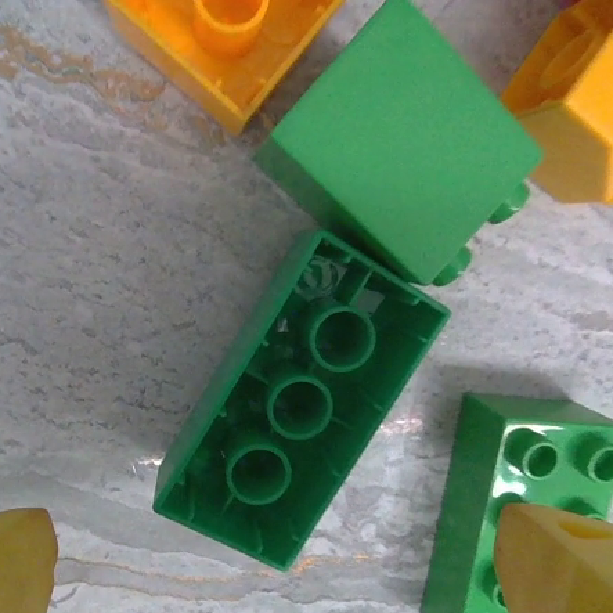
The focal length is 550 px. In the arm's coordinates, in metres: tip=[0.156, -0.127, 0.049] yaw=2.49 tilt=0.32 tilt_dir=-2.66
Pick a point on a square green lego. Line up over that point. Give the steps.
Square green lego: pixel (397, 139)
Going straight down, the gripper lands at: (260, 492)
Error right in the picture ≈ 0.022 m
Error up in the picture ≈ 0.067 m
Picture right, in the arm's axes = (cos(yaw), sin(yaw)) = (cos(2.49), sin(2.49)) = (-0.795, 0.606)
Picture up, in the arm's axes = (-sin(yaw), cos(yaw)) = (-0.606, -0.795)
Move = error right × picture right + error up × picture up = 0.022 × (-0.795, 0.606) + 0.067 × (-0.606, -0.795) = (-0.058, -0.040) m
Target = tip + move = (0.156, -0.127) + (-0.058, -0.040) = (0.098, -0.167) m
Length of the move = √((-0.058)² + (-0.040)²) = 0.070 m
Lined up before the move (within 0.02 m)? 0.070 ≥ 0.02, so no
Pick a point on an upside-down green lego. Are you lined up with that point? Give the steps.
Upside-down green lego: pixel (300, 401)
Going straight down, the gripper lands at: (260, 492)
Error right in the picture ≈ 0.009 m
Error up in the picture ≈ 0.017 m
Picture right, in the arm's axes = (cos(yaw), sin(yaw)) = (cos(2.49), sin(2.49)) = (-0.795, 0.606)
Picture up, in the arm's axes = (-sin(yaw), cos(yaw)) = (-0.606, -0.795)
Move = error right × picture right + error up × picture up = 0.009 × (-0.795, 0.606) + 0.017 × (-0.606, -0.795) = (-0.017, -0.008) m
Target = tip + move = (0.156, -0.127) + (-0.017, -0.008) = (0.139, -0.135) m
Length of the move = √((-0.017)² + (-0.008)²) = 0.019 m
Lined up (within 0.02 m)? 0.019 < 0.02, so yes
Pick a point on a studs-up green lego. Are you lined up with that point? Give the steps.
Studs-up green lego: pixel (515, 485)
Going straight down, the gripper lands at: (260, 492)
Error right in the picture ≈ 0.058 m
Error up in the picture ≈ -0.004 m
Picture right, in the arm's axes = (cos(yaw), sin(yaw)) = (cos(2.49), sin(2.49)) = (-0.795, 0.606)
Picture up, in the arm's axes = (-sin(yaw), cos(yaw)) = (-0.606, -0.795)
Move = error right × picture right + error up × picture up = 0.058 × (-0.795, 0.606) + (-0.004) × (-0.606, -0.795) = (-0.044, 0.038) m
Target = tip + move = (0.156, -0.127) + (-0.044, 0.038) = (0.112, -0.089) m
Length of the move = √((-0.044)² + 0.038²) = 0.058 m
Lined up (within 0.02 m)? 0.058 ≥ 0.02, so no
